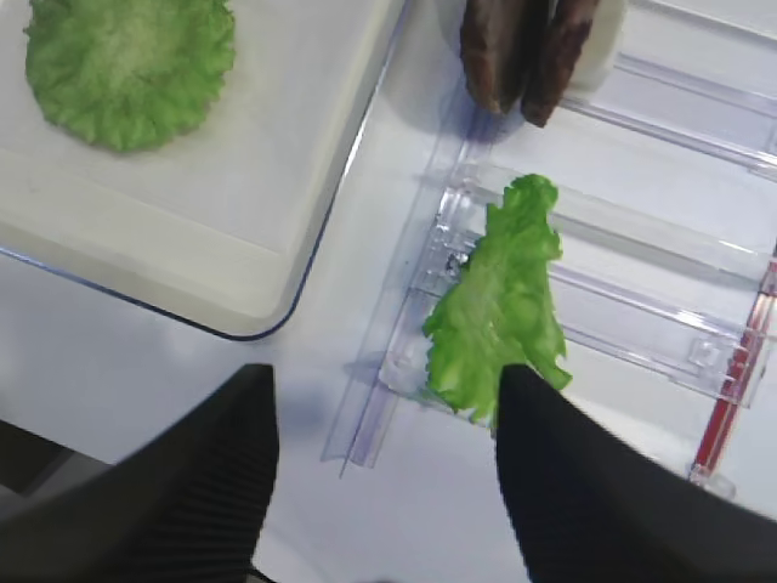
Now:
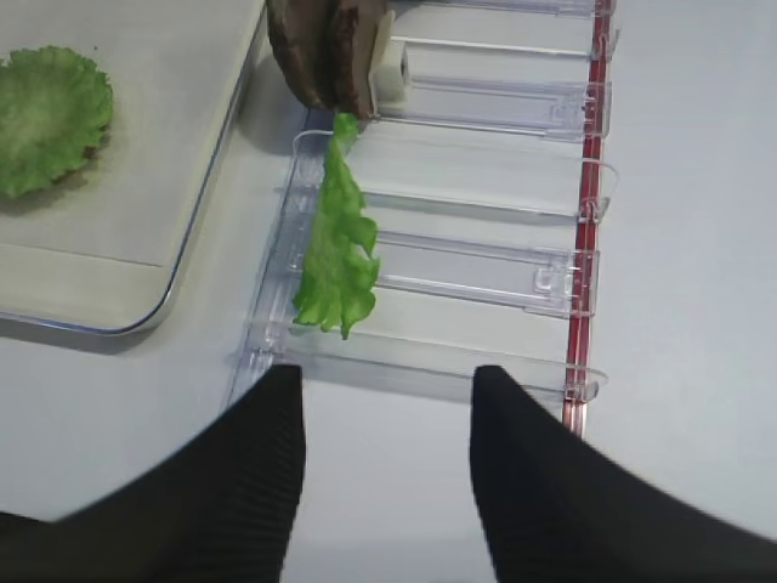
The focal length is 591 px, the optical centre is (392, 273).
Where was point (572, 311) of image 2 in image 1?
[722, 395]
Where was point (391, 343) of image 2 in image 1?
hidden
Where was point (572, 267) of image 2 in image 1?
[737, 346]
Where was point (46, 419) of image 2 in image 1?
[163, 395]
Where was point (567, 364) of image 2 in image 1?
[700, 450]
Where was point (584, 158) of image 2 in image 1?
out of view
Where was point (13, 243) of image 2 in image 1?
[118, 190]
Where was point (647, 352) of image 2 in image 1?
out of view
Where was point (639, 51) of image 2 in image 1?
out of view
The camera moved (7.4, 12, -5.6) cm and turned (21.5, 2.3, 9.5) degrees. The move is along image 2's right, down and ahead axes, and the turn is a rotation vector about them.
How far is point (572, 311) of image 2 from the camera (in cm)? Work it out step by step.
Same point in image 1: (722, 395)
Lens distortion: small
Corrected for the turn = (722, 395) rotated by (-21.5, -2.3, -9.5) degrees = (773, 585)
Disparity in y = 585 - 311 = 274 px
Pixels from centre = 585 - 273 = 312 px
Depth = (focal length * move down - pixels from centre * move ahead) / disparity = (591 * 12 - 312 * (-5.6)) / 274 = (7092 - (-1747.2)) / 274 = 8839.2 / 274 = 32.3 cm
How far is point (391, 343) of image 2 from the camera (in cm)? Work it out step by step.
Same point in image 1: hidden, so can't triangulate
Depth ≈ 32.8 cm
